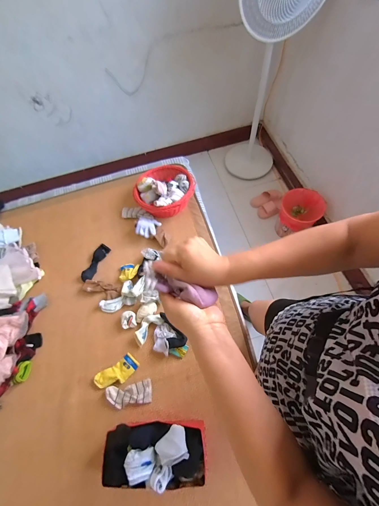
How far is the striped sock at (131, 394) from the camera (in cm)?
76.0
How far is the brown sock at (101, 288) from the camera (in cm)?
93.2
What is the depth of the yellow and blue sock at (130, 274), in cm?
96.0
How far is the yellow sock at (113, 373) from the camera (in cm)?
80.3
